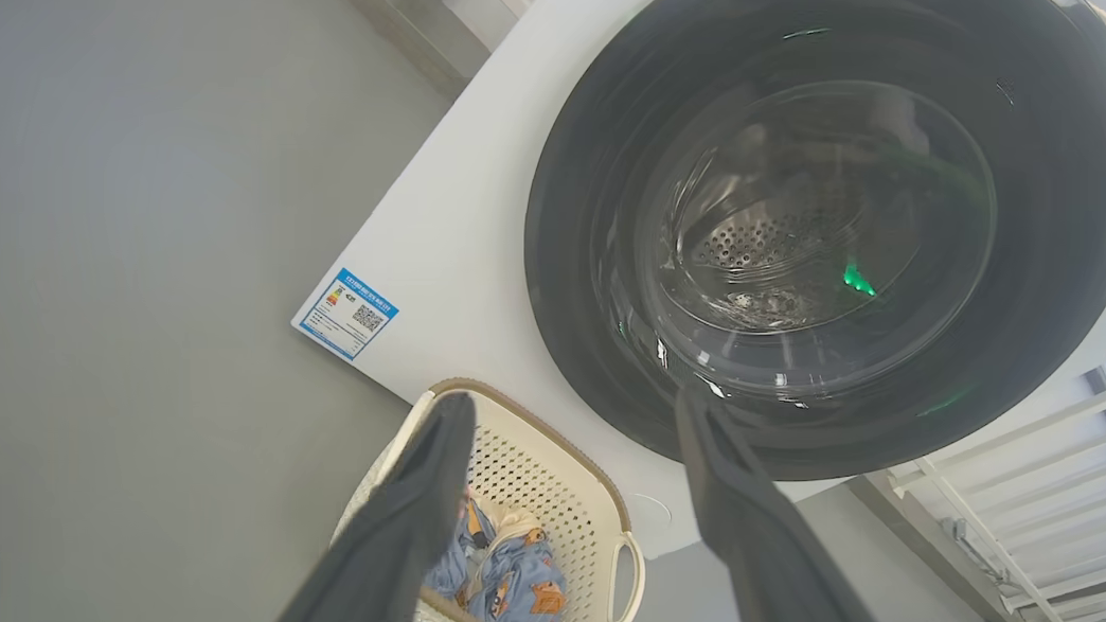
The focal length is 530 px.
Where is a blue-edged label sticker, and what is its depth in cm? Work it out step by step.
Location: (352, 311)
Opposite edges: (321, 296), (373, 336)
Size in pixels = √((373 - 321)² + (336 - 296)²) = 66 px
True size ≈ 6.5 cm
Depth = focal length × true size / size in pixels = 530 × 6.5 / 66 = 52.2 cm
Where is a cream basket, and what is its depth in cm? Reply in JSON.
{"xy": [531, 473], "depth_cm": 61.4}
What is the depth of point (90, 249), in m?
0.469
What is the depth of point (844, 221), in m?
0.483
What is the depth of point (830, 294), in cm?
52.8
